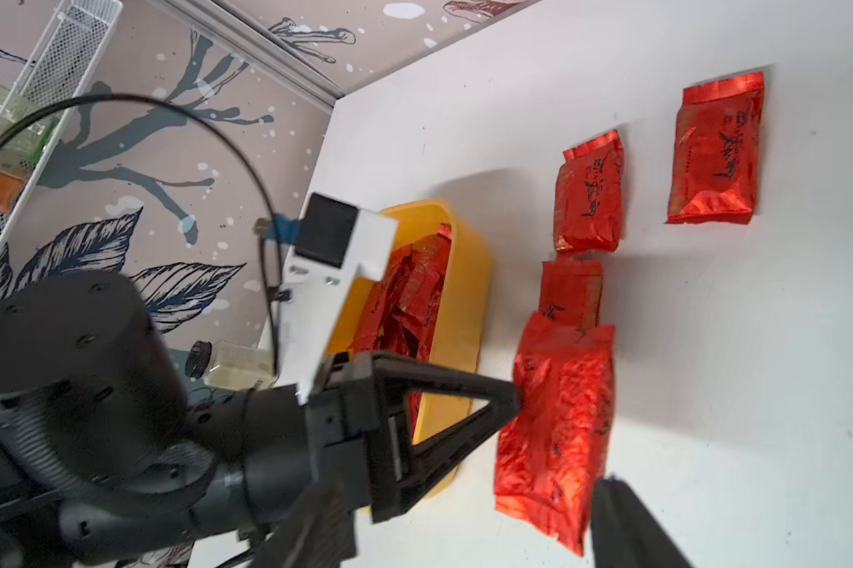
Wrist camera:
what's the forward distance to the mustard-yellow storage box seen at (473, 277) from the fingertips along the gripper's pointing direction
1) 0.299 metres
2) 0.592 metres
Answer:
1
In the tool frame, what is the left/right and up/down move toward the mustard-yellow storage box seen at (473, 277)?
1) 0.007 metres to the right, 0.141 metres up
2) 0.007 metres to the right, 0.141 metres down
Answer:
2
